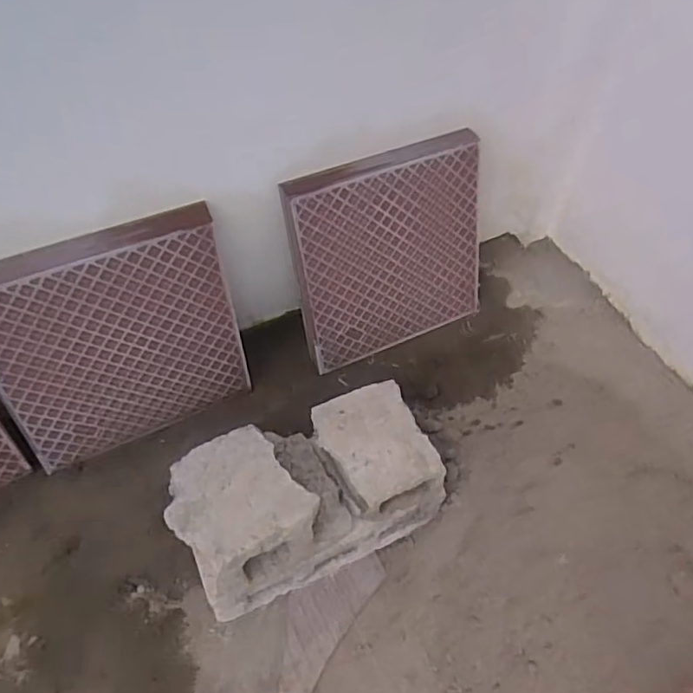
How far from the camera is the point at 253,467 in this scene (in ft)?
2.88

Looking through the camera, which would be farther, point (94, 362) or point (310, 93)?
point (94, 362)

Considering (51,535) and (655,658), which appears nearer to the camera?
(655,658)

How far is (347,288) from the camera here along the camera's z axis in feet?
3.69

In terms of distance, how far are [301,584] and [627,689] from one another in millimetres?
476

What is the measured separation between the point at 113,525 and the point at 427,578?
52.9 cm

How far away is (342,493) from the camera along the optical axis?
953 mm

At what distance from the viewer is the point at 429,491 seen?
95.1 cm

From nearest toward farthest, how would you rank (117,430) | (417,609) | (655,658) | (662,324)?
(655,658) → (417,609) → (117,430) → (662,324)

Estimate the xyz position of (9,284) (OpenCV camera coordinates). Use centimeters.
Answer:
(-46.9, -8.6, 84.2)

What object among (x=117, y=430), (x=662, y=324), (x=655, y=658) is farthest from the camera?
(x=662, y=324)

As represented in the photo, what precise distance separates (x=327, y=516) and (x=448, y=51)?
0.70 metres

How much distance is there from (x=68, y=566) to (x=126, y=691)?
22.1 cm

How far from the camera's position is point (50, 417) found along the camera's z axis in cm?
99.4

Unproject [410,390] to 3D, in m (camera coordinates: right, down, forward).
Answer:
(0.127, 0.087, 1.211)

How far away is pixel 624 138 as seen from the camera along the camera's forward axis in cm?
105.7

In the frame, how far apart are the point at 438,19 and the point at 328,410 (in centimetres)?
57.5

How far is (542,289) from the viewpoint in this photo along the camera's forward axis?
1.34m

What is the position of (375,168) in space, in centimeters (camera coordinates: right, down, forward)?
(5.0, -30.4, 103.5)

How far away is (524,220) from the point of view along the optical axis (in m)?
1.33

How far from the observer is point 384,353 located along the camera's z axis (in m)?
1.24

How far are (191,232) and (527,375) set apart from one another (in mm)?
710

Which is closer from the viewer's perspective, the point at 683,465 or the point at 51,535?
the point at 51,535
